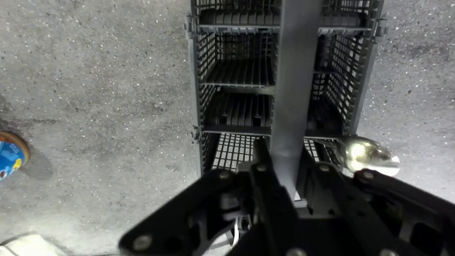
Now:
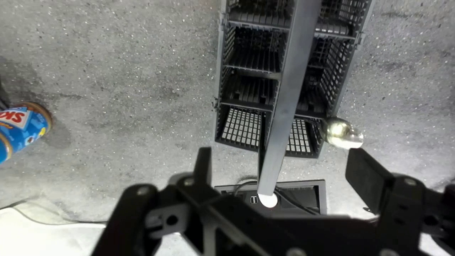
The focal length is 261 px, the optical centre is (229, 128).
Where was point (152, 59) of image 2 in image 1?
[127, 71]
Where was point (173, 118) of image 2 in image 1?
[159, 137]
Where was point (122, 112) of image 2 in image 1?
[102, 135]
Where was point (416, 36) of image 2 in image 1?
[445, 9]
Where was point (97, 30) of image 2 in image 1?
[62, 43]
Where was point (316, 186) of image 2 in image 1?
hidden
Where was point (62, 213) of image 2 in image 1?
[55, 249]
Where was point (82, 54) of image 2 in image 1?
[50, 73]
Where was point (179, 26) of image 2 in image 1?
[152, 29]
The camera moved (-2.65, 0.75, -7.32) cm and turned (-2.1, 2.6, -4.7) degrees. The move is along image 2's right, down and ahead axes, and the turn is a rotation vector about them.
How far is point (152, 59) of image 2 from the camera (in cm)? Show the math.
Match in image 1: (127, 71)
Lens distortion: small
With the camera's turn undone = (127, 71) rotated by (2.1, -2.6, 4.7) degrees = (118, 51)
Parallax in x = 118 - 152 = -34 px
Pixels from centre = 118 - 229 = -111 px
Depth = (focal length * move right - pixels from centre * move ahead) / parallax = (261 * (-2.65) - (-111) * (-7.32)) / (-34) = (-691.65 - 812.52) / (-34) = -1504.17 / (-34) = 44.2 cm
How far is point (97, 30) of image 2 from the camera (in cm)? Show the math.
Match in image 1: (62, 43)
Lens distortion: small
With the camera's turn undone = (62, 43) rotated by (2.1, -2.6, 4.7) degrees = (51, 15)
Parallax in x = 51 - 97 = -46 px
Pixels from centre = 51 - 229 = -178 px
Depth = (focal length * move right - pixels from centre * move ahead) / parallax = (261 * (-2.65) - (-178) * (-7.32)) / (-46) = (-691.65 - 1302.96) / (-46) = -1994.61 / (-46) = 43.4 cm
